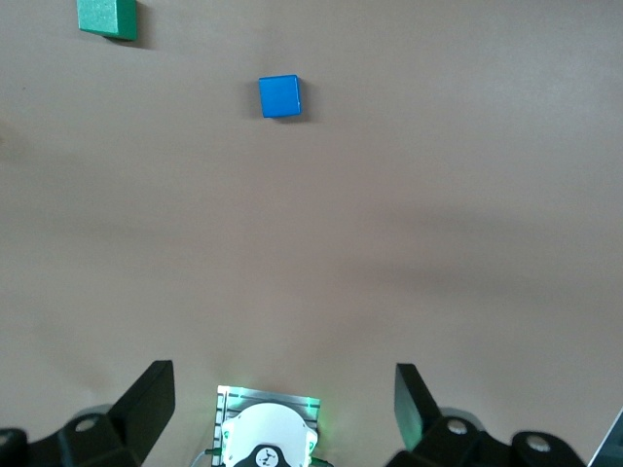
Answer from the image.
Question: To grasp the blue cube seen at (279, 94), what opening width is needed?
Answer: 49 mm

